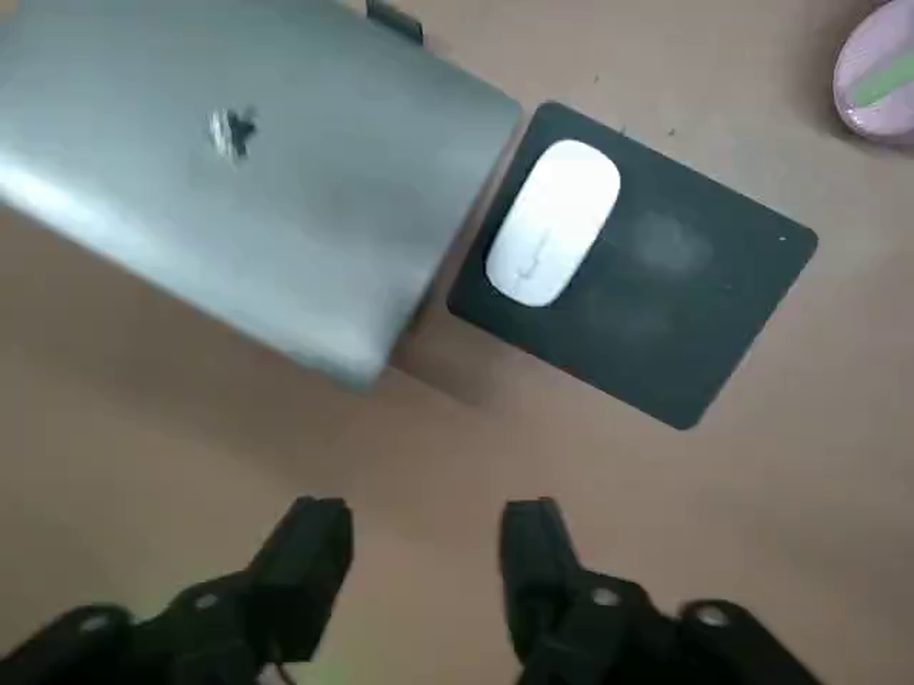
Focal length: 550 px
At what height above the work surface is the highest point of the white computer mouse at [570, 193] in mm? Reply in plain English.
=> It reaches 26 millimeters.
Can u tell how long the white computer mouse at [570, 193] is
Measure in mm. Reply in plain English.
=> It's about 111 millimeters long.
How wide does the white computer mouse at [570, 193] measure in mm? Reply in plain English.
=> I'd estimate 58 millimeters.
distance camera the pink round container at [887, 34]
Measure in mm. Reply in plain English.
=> The camera is 296 millimeters from the pink round container at [887, 34].
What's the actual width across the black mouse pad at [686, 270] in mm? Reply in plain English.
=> It's about 206 millimeters across.
